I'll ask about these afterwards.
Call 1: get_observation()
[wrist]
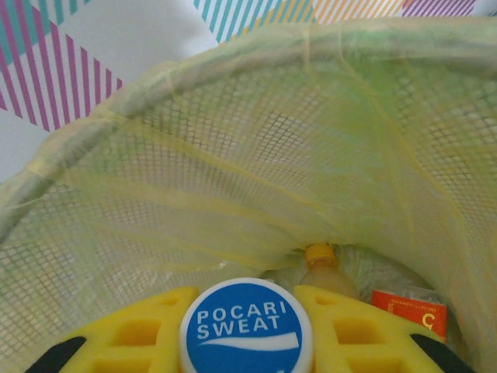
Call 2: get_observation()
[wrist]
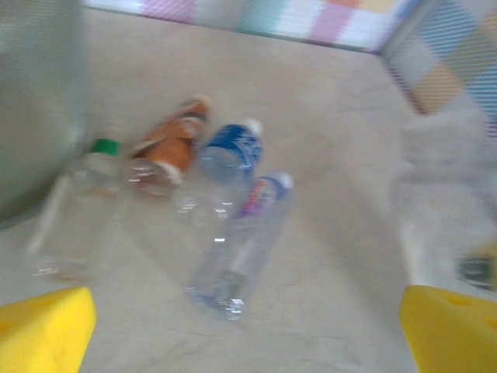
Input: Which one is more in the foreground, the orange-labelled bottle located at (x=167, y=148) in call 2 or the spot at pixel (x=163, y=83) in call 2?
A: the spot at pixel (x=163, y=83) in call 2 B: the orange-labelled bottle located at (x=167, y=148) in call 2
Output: B
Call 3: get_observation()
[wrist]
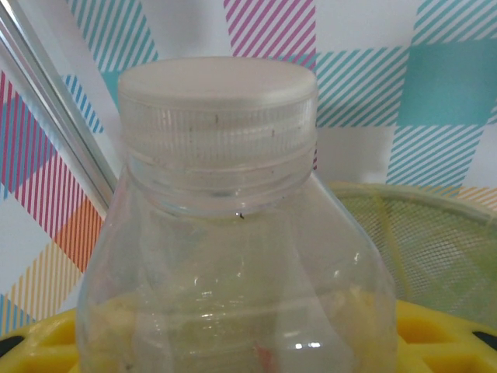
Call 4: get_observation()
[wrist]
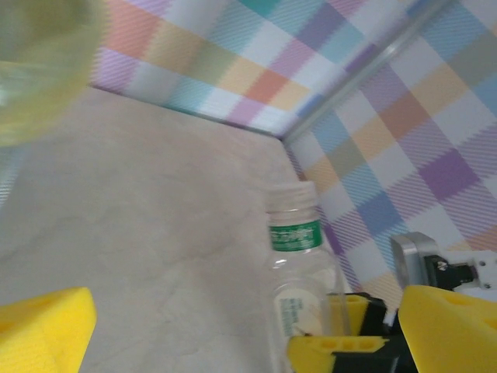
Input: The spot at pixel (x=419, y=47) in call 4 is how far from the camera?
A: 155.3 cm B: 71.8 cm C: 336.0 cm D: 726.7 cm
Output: B
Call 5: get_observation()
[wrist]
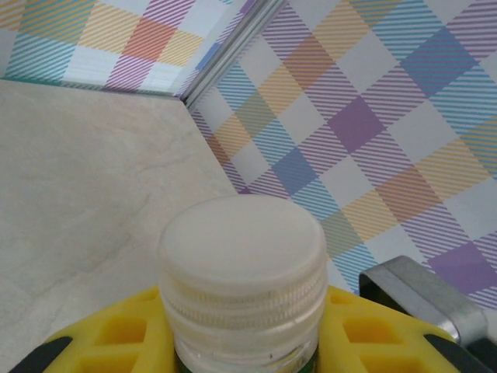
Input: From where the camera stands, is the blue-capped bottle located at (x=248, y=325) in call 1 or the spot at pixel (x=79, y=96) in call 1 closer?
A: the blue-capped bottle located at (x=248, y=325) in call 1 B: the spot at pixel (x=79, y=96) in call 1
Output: A
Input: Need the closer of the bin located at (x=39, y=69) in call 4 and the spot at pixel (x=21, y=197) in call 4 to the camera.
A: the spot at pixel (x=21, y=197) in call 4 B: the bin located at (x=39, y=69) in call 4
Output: B
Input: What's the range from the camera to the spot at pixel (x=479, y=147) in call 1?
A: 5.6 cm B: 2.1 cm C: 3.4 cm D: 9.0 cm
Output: D
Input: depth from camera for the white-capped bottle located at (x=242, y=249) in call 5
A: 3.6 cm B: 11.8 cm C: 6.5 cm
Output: C
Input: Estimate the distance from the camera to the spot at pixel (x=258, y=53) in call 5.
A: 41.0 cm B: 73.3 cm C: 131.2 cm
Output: B
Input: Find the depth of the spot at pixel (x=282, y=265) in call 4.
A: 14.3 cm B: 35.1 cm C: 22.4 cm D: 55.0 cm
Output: C
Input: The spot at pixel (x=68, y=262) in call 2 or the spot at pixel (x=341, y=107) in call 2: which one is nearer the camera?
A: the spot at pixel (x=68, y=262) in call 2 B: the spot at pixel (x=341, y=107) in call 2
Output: A
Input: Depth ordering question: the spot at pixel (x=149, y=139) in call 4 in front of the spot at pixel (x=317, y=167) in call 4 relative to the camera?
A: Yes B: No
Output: A
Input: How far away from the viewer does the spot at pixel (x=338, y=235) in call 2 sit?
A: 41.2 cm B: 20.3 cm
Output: A
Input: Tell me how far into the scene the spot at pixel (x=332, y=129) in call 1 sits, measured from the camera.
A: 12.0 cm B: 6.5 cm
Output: A
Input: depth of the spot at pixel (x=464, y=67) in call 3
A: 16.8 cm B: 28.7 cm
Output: B
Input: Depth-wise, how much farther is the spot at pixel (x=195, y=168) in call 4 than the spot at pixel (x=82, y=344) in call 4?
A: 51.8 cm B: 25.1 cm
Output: A
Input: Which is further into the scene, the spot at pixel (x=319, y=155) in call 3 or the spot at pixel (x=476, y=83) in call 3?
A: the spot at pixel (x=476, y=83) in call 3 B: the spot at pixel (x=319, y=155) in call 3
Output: B
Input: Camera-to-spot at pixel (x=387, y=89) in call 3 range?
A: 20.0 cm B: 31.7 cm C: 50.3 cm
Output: B
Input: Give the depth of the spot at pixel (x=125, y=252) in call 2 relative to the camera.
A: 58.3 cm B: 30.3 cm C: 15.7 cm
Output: B
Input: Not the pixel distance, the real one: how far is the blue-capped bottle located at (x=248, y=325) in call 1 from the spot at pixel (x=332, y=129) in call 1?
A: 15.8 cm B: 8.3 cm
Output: B
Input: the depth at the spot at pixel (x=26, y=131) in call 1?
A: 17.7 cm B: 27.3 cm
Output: B
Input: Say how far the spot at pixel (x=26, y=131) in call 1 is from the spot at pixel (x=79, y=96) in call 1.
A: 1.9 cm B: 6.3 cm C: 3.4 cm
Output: B
